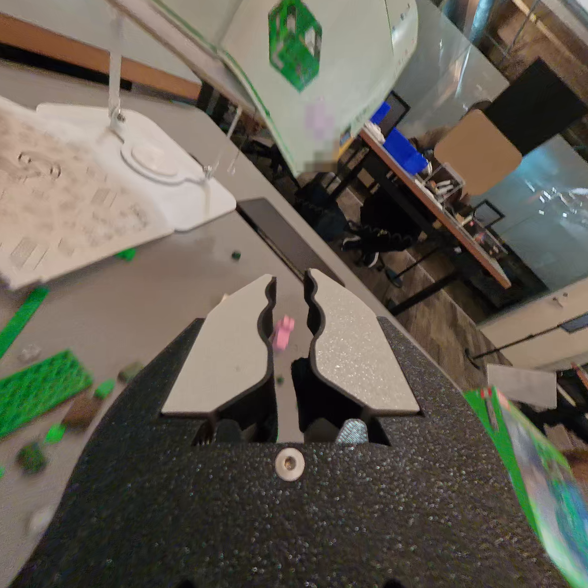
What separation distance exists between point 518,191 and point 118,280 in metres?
3.933

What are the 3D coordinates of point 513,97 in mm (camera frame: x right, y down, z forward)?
(912, -817, 1026)

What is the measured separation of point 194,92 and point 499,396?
0.874 meters

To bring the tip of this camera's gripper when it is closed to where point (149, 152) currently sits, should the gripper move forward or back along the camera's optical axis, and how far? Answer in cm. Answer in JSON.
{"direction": "forward", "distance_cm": 22.0}

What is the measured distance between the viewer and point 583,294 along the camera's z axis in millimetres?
2925

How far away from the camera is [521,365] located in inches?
141.03

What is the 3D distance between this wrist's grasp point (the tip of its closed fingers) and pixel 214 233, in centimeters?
26.5

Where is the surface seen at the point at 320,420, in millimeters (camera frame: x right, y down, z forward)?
(29, 138, 269)

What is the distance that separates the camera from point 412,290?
2911mm

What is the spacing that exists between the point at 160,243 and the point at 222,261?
7.9 centimetres

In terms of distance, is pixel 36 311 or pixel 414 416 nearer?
pixel 414 416

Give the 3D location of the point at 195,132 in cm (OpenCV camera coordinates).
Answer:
(-19.9, -32.8, 50.1)

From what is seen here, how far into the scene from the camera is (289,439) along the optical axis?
0.851 feet

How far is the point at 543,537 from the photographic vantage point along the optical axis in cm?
29.1

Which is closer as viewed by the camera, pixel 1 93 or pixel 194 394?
pixel 194 394

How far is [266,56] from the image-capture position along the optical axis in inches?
8.90

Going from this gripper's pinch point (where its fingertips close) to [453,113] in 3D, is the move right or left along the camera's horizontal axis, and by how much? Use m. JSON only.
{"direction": "right", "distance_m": 1.825}

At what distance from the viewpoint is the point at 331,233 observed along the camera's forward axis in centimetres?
215.2

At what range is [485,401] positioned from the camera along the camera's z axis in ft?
1.531

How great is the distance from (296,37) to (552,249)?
4.041 meters

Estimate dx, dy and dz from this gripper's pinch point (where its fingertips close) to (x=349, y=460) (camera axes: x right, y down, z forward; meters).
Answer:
(0.013, 0.044, -0.094)

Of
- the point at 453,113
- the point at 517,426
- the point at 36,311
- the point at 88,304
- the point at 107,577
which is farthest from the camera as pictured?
the point at 453,113

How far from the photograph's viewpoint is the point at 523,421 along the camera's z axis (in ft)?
1.522

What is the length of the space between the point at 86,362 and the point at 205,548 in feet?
0.712

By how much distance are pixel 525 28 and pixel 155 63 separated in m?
3.808

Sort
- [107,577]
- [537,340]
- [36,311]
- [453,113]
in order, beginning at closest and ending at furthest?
[107,577]
[36,311]
[453,113]
[537,340]

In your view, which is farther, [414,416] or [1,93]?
[1,93]
